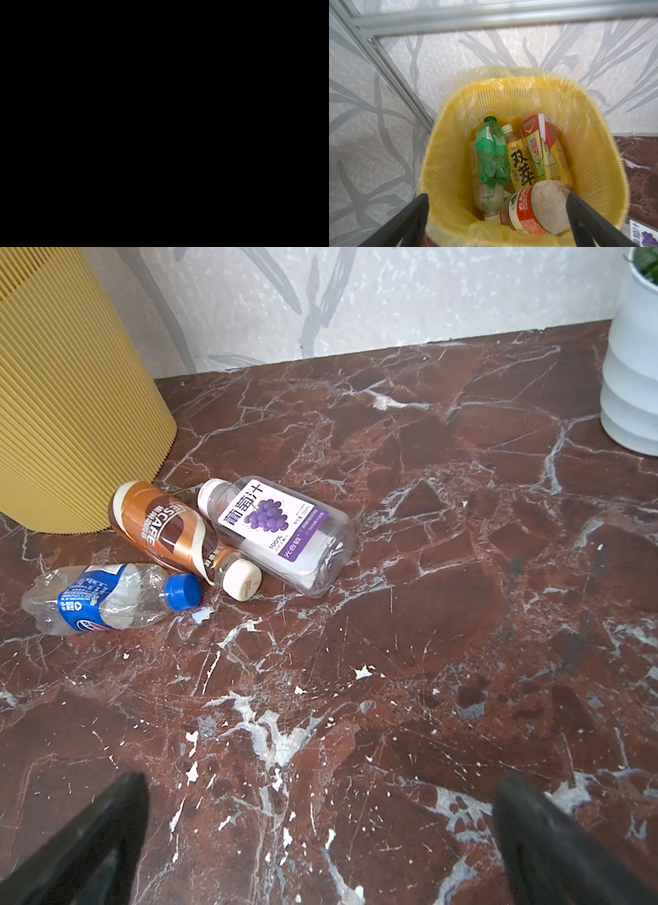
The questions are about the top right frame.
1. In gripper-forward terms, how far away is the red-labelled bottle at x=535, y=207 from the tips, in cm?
5.4 centimeters along the approach axis.
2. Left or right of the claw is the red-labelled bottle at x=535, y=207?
right
